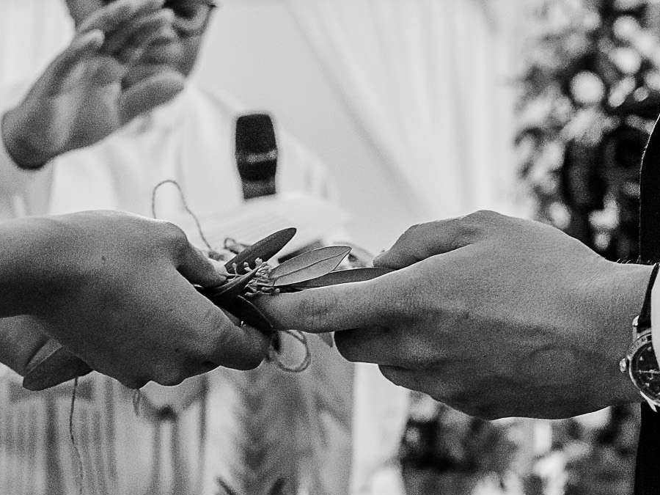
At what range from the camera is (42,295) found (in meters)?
0.98

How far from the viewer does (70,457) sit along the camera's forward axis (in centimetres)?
235

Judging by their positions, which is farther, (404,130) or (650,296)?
(404,130)

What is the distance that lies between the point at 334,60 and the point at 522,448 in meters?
3.66

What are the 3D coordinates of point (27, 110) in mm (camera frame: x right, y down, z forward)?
(-474, -215, 2146)

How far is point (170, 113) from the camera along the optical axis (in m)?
2.64

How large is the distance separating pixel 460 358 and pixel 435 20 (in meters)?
7.87

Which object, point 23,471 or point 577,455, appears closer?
point 23,471

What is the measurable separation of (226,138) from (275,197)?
547 mm

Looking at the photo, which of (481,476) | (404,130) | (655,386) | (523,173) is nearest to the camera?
(655,386)

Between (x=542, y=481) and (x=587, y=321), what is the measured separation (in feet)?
11.9

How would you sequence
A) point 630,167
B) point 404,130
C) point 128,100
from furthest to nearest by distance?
point 404,130, point 630,167, point 128,100

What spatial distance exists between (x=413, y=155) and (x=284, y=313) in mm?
7627

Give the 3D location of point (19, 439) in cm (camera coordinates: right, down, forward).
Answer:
(-53, 33, 234)

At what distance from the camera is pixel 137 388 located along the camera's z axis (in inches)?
45.2

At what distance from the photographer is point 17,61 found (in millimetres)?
8606

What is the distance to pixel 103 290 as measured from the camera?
3.30ft

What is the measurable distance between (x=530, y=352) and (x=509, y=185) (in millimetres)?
7188

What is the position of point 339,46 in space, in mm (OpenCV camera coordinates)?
(55, -1262, 8730)

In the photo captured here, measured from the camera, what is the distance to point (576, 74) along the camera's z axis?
4352 millimetres

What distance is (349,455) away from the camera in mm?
2277

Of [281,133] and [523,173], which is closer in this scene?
[281,133]

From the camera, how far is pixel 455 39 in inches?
347
